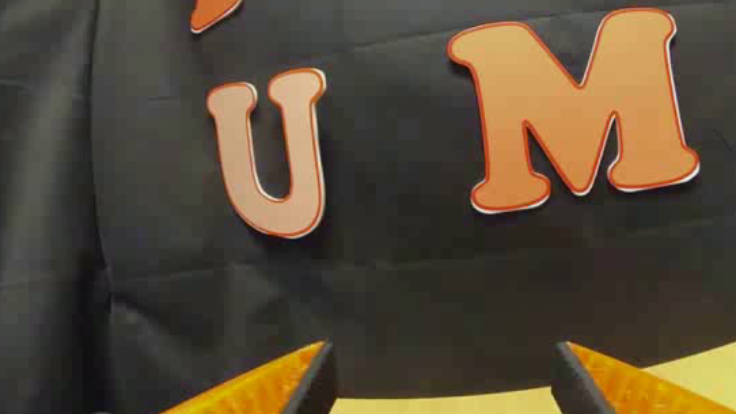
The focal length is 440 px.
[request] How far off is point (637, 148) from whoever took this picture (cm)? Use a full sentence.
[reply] Point (637, 148) has a depth from the camera of 54.9 centimetres.
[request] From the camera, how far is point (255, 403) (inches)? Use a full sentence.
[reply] The distance between the lens and point (255, 403) is 4.3 inches.
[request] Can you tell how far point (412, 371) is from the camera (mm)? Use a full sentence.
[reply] From where the picture was taken, point (412, 371) is about 745 millimetres away.
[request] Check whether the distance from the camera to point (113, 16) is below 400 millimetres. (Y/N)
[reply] N.
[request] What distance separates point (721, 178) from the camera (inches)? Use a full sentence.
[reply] From the viewpoint of this photo, point (721, 178) is 20.8 inches away.
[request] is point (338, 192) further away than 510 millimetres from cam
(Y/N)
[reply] Y.
